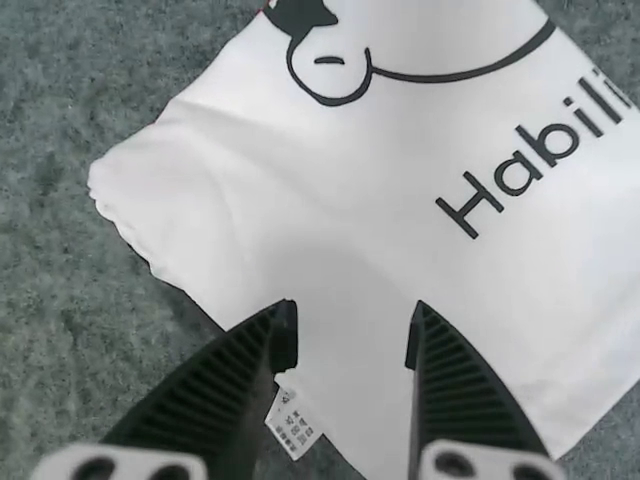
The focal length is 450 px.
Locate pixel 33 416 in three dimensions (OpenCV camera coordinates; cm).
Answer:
(-13.1, 7.8, 19.9)

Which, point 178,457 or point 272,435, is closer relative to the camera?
point 178,457

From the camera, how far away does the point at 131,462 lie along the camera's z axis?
72 mm

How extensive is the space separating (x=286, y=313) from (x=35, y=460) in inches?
6.21

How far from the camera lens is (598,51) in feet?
0.774

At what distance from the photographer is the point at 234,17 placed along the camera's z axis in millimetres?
220

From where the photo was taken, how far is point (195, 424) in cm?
8.6

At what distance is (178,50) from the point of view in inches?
8.53

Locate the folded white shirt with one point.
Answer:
(400,180)

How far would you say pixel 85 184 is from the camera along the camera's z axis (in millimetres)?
209

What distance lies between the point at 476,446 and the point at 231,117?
13.3 cm

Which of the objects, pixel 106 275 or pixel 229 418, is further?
pixel 106 275

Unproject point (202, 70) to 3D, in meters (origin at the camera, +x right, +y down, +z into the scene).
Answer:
(-0.061, -0.082, 0.217)

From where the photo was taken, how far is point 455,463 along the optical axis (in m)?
0.074

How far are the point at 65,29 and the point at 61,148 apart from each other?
0.190ft

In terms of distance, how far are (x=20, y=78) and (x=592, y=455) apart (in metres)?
0.325

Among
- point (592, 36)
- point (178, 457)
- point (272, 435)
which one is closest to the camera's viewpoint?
point (178, 457)

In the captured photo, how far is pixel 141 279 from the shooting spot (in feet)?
0.679
